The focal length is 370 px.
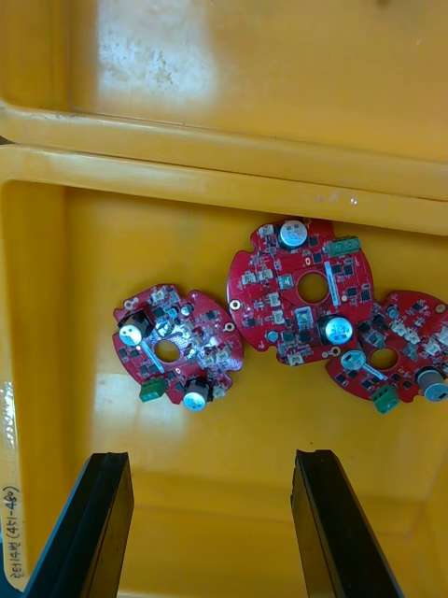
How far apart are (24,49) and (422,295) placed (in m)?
0.261

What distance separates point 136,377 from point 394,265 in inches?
7.67

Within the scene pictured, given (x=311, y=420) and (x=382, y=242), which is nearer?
(x=382, y=242)

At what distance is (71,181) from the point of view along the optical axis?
16.6 centimetres

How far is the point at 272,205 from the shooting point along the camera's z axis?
166 millimetres

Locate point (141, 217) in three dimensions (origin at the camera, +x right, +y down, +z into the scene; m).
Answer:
(-0.047, -0.046, 0.234)

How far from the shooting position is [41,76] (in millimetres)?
190

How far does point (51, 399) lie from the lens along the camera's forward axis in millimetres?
255

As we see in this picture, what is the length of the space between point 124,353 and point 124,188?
0.136 m

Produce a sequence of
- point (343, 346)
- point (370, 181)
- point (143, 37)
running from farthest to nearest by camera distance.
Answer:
point (343, 346)
point (143, 37)
point (370, 181)

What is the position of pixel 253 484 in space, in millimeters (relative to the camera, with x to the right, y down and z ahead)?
(32, 164, 308)

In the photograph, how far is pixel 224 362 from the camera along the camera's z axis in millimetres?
250

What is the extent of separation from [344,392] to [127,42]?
0.269 meters

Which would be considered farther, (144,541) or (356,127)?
(144,541)

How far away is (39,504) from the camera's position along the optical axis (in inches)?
9.87

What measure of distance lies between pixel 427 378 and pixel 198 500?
21.2 centimetres

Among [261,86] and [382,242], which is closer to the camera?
[261,86]

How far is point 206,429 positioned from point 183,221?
16.3 centimetres

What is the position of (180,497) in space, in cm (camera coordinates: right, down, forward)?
(-3.0, 18.0, 31.6)

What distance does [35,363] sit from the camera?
0.737 ft

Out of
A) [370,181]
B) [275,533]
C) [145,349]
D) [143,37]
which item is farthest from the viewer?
[275,533]

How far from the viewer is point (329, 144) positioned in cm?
21.7

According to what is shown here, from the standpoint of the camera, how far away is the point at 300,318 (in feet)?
0.756
